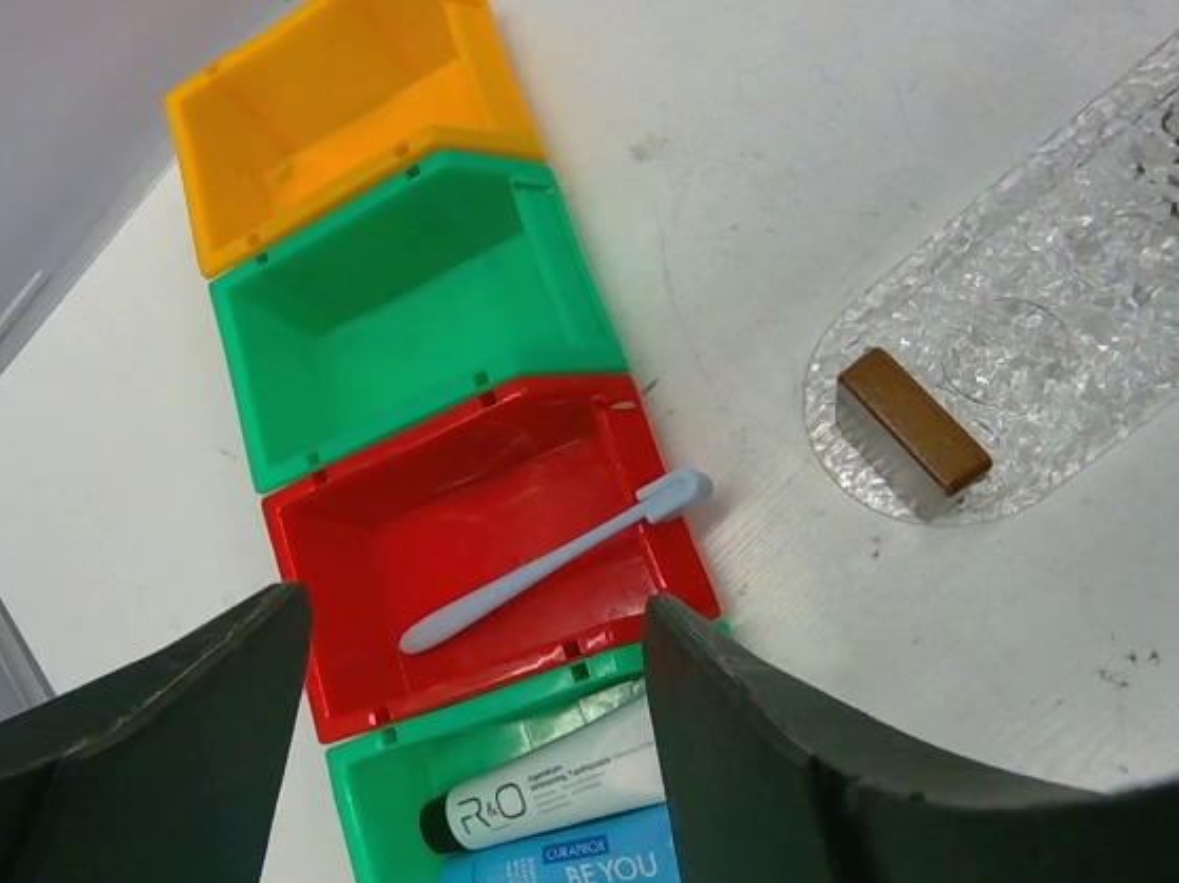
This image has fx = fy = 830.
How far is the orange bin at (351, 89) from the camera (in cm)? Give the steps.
Actual size ≈ 18.0 cm
Opposite edges: (183, 166), (503, 53)
Apparent size = √((503 - 183)² + (166 - 53)²) = 339 px
Depth = focal length × actual size / apparent size = 830 × 18.0 / 339 = 44.1 cm
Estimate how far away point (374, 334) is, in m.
0.474
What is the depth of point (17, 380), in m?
0.589
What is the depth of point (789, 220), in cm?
40.2
